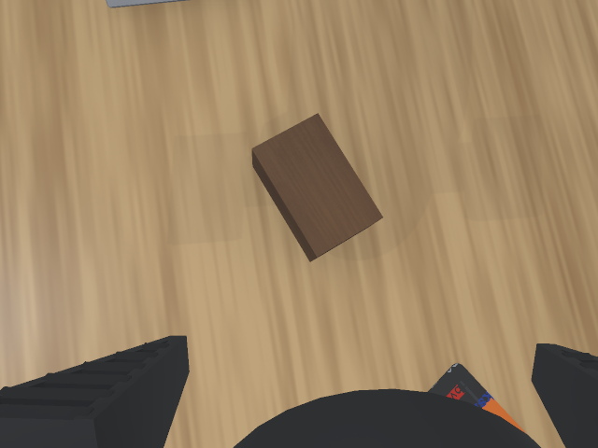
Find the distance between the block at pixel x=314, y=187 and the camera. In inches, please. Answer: Estimated at 6.8 in.
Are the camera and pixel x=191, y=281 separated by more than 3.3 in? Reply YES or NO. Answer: YES
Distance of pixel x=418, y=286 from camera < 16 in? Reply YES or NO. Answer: YES
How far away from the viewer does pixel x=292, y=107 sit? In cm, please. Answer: The depth is 20.4 cm.
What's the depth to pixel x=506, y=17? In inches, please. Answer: About 8.7 in.
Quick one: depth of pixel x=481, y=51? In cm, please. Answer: Pixel x=481, y=51 sits about 21.7 cm away.
